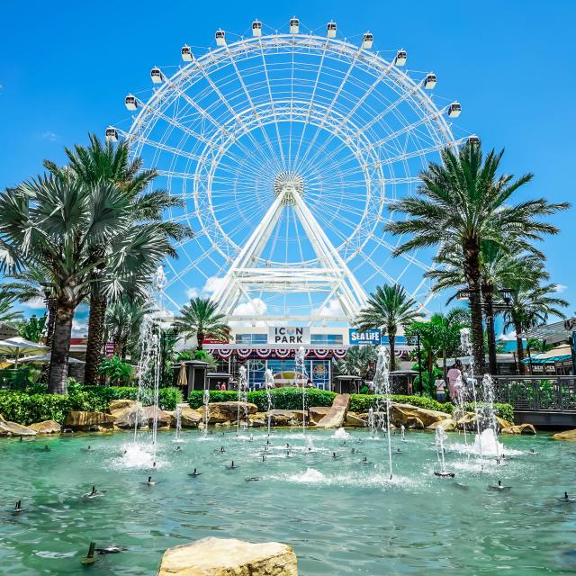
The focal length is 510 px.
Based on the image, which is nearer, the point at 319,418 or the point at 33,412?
the point at 33,412

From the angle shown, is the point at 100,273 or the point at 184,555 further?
the point at 100,273

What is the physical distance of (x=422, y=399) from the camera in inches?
775

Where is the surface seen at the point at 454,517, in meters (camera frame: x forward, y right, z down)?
(5.39, 1.76, 2.44)

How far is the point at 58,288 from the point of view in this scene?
1566cm

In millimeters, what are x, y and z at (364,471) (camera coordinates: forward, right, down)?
(8531, 1291, 3073)

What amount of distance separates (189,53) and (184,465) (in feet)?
105

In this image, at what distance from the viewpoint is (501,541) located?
4605 millimetres

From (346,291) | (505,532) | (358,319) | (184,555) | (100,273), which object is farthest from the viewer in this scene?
(346,291)

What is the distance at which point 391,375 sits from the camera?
2564 cm

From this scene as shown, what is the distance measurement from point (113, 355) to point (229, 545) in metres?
30.0

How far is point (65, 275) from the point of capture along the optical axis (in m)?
15.7

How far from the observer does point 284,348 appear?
36438 millimetres

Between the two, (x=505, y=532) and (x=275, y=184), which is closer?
(x=505, y=532)

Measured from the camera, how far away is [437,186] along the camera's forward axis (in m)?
18.9

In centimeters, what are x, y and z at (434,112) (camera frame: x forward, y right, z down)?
(3528, 1015, -1221)

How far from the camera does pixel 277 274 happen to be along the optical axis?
45.7 metres

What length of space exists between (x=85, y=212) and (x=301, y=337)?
968 inches

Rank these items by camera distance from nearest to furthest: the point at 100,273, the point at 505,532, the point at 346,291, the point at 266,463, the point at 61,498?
the point at 505,532
the point at 61,498
the point at 266,463
the point at 100,273
the point at 346,291

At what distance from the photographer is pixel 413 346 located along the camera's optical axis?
125 feet

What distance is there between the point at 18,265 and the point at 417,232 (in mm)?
14064

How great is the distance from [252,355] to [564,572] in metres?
33.3

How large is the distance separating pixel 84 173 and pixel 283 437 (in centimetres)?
1185
